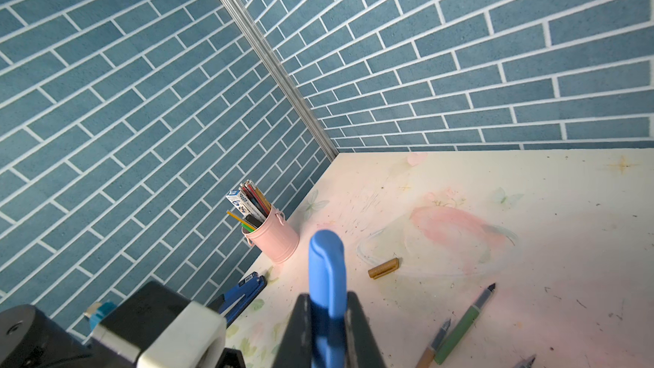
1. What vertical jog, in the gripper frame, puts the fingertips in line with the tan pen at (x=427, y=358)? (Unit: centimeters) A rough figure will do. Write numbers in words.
twenty-six centimetres down
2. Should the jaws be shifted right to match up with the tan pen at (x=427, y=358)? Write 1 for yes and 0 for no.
1
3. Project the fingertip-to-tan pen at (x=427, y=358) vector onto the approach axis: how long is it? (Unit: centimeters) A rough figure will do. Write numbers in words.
twelve centimetres
